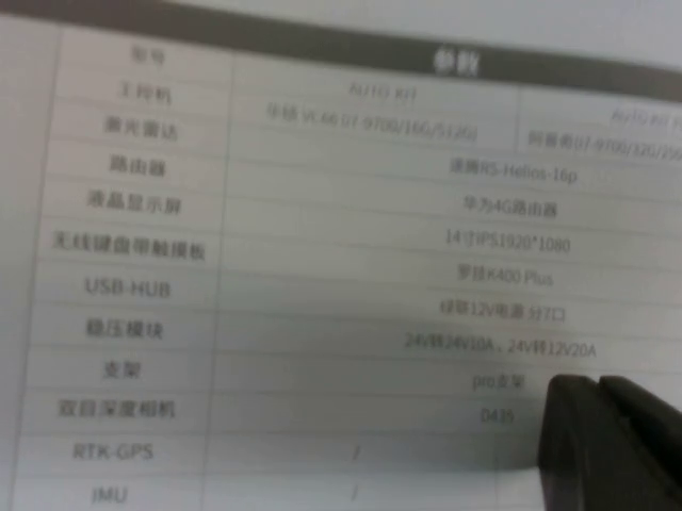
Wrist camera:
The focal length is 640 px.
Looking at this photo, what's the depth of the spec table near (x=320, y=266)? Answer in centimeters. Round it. 12
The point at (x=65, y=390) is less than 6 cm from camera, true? no
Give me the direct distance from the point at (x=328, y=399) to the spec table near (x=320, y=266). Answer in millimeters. 24
